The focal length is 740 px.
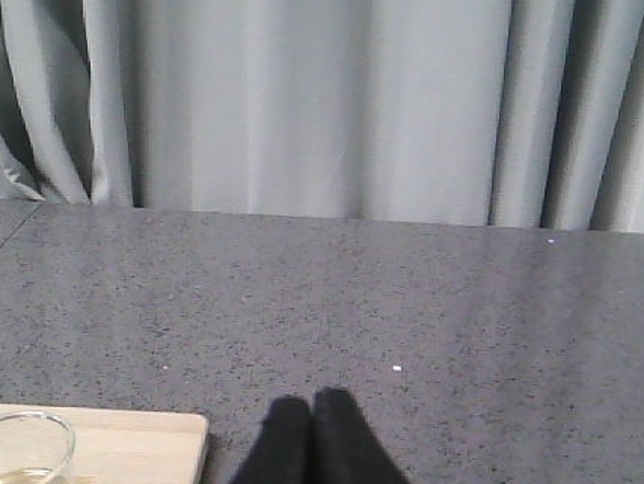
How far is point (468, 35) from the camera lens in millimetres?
640

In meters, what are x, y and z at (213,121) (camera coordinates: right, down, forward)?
(-0.104, -0.116, 0.707)

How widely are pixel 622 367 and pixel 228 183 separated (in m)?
0.396

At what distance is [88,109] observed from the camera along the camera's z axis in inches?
27.64

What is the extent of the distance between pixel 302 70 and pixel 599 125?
27.6cm

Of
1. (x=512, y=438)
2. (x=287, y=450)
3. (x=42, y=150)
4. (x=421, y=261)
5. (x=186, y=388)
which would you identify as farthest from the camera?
(x=42, y=150)

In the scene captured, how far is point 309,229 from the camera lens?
696 millimetres

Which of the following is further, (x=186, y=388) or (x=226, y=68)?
(x=226, y=68)

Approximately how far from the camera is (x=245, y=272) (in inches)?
24.15

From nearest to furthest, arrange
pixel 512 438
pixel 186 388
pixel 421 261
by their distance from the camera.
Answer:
pixel 512 438 → pixel 186 388 → pixel 421 261

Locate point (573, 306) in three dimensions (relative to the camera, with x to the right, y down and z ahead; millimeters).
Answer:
(199, 51, 587)

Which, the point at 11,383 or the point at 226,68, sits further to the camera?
the point at 226,68

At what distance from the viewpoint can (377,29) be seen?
2.143ft

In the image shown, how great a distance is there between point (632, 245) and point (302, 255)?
1.016 ft

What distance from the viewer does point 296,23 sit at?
25.32 inches

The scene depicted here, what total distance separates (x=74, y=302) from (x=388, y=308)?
24.0cm

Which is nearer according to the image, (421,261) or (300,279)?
(300,279)

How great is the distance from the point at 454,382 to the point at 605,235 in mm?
301

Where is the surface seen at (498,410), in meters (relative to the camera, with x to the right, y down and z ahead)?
(0.110, 0.106, 0.463)

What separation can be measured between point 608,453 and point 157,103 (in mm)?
497

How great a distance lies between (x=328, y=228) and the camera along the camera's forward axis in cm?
70.1

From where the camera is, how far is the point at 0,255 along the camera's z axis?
623 mm

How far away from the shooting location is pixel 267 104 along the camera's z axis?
67.3 cm
